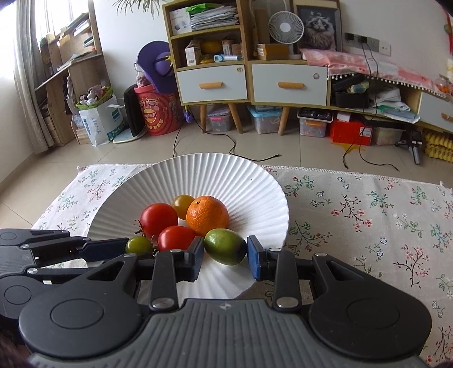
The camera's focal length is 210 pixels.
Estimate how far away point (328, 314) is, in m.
0.045
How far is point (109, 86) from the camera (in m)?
1.255
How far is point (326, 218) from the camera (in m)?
0.220
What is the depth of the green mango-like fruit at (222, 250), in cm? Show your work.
Physical size ≈ 2.3 cm
Edge pixels: (217, 261), (232, 231)
Size in the image = √((232 - 217)² + (261 - 231)²) = 34 px
Distance from the camera = focal length · physical size / size in the image = 210 · 2.3 / 34 = 14.2 cm
